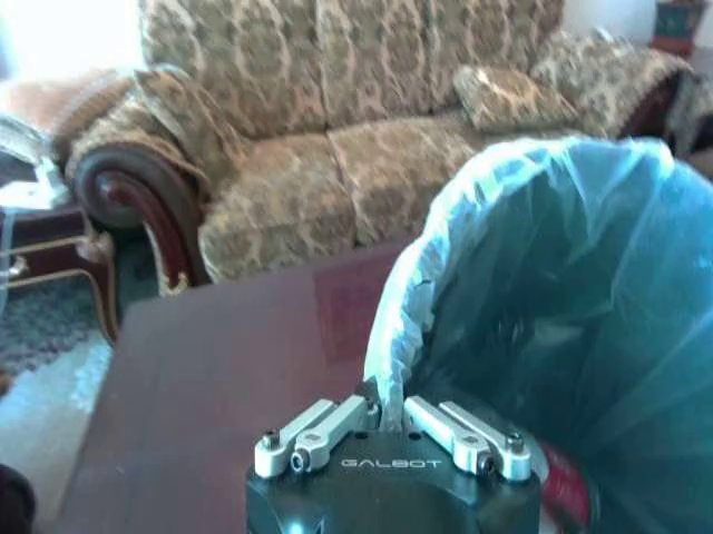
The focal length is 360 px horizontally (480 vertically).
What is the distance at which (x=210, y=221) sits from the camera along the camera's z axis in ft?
3.93

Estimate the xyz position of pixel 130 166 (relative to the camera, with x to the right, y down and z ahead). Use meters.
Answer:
(-0.689, -0.236, 1.072)

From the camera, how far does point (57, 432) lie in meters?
1.20

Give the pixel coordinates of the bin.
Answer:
(557,335)

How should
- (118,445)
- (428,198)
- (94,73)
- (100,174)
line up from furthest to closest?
(94,73), (428,198), (100,174), (118,445)

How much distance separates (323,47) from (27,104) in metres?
1.12

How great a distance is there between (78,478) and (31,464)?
2.990ft

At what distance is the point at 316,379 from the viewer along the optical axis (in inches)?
24.94

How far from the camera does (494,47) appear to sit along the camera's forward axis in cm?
175.5

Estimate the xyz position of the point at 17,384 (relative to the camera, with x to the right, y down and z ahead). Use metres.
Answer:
(-1.289, 0.316, 1.345)

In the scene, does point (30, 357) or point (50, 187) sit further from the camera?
point (30, 357)

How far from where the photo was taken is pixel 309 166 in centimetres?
138.6

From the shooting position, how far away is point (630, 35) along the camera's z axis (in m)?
2.25

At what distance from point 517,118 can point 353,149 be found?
2.230 feet

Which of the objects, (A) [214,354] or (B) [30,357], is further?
(B) [30,357]

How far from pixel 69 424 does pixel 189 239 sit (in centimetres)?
63.1

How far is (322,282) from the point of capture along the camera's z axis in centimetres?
83.9

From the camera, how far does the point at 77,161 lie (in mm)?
1044
